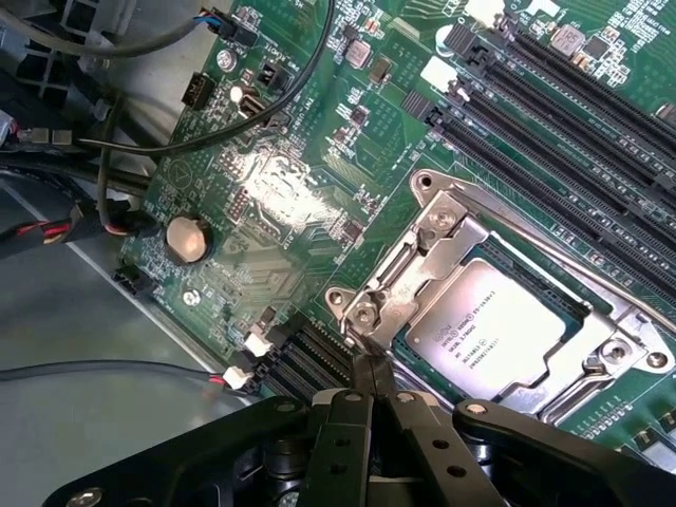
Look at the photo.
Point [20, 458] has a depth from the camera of 0.121 m.
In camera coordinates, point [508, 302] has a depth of 0.138 m.
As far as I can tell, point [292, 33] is 0.148 m from the camera.
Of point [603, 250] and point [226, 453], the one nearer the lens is point [226, 453].
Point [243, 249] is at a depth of 0.176 m.
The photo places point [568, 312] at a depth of 0.134 m.
